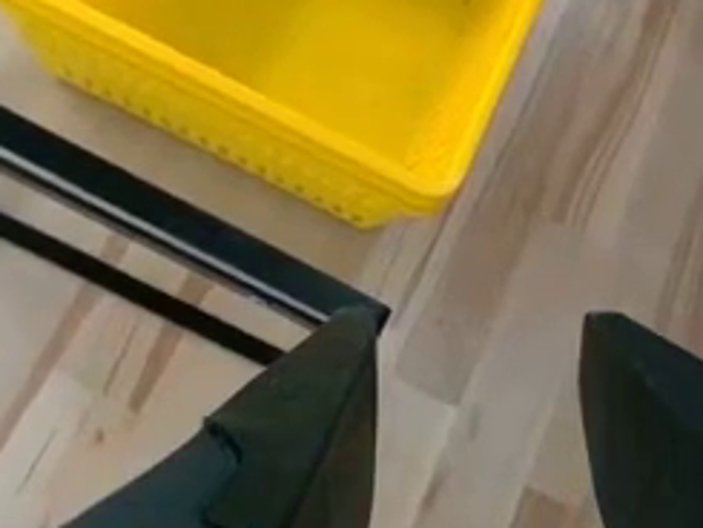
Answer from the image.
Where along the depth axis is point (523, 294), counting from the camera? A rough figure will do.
49 centimetres.
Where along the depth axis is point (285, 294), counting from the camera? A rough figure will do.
28 centimetres.
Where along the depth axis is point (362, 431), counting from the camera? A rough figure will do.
9 centimetres.
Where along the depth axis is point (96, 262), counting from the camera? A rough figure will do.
45 centimetres.
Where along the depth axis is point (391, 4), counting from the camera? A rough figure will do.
34 centimetres.
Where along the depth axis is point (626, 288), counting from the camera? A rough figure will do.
50 centimetres.
